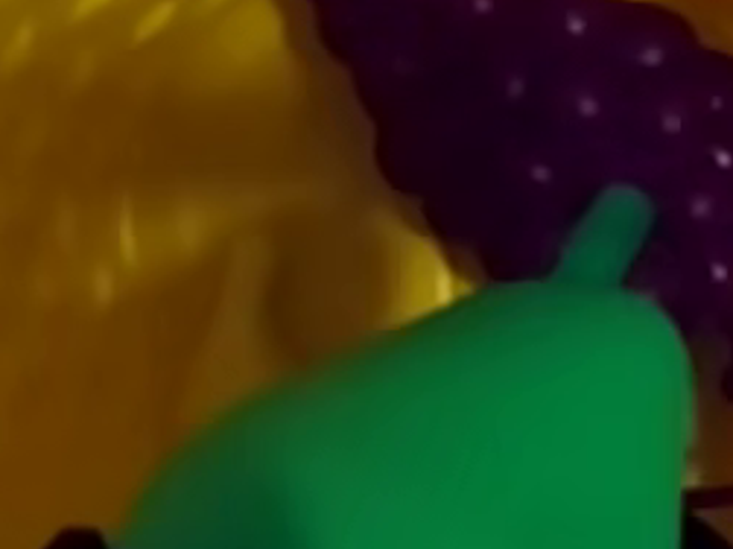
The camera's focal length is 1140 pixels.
camera-to-point x=705, y=118 distance: 22.8 cm
point x=156, y=205 to point x=705, y=118 straight line: 12.8 cm
point x=185, y=42 z-depth: 26.1 cm
direct distance point x=226, y=103–point x=185, y=42: 1.8 cm
